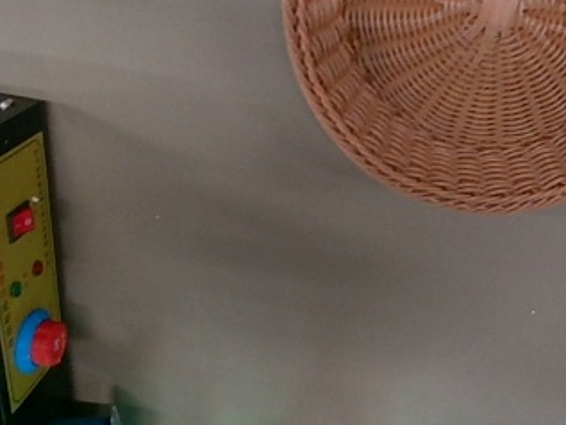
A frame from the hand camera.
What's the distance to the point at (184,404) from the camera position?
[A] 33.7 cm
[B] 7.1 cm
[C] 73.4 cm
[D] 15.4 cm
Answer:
[C]
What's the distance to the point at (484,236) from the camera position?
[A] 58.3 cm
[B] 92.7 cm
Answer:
[A]
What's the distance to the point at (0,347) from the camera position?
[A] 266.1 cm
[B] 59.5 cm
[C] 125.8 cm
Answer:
[B]
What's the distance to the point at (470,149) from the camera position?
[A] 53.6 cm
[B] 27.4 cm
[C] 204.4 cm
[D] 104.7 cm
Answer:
[A]
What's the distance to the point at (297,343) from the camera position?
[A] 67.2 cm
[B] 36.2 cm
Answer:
[A]
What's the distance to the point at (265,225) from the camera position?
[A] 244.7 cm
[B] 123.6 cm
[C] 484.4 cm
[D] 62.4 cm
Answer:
[D]
